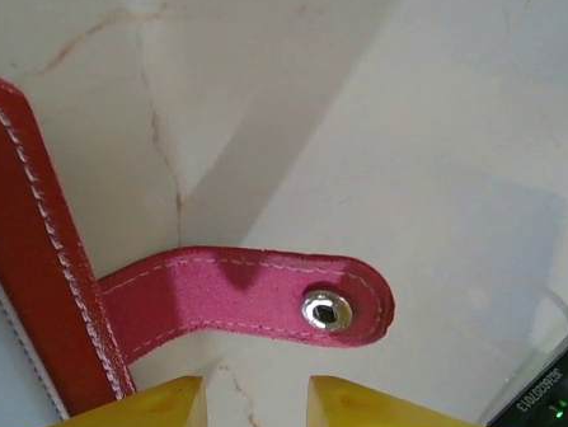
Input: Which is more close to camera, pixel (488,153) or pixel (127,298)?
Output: pixel (127,298)
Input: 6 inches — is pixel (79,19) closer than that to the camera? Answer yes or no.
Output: Yes
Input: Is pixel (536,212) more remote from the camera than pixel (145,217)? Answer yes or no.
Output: Yes
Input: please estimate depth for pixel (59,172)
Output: I'd estimate 3.1 inches.
